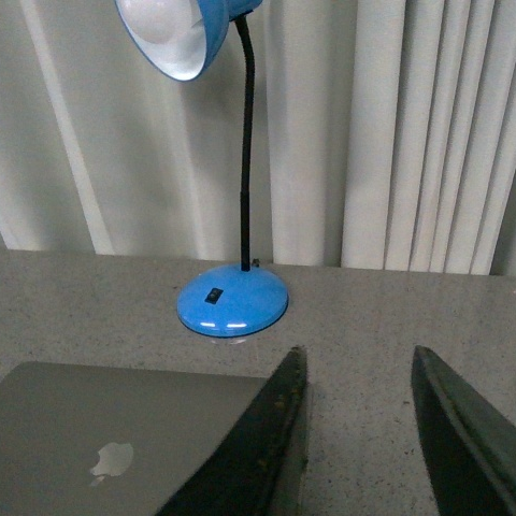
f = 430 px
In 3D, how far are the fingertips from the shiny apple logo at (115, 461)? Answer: 33.3 cm
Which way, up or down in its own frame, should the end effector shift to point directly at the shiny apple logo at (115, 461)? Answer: down
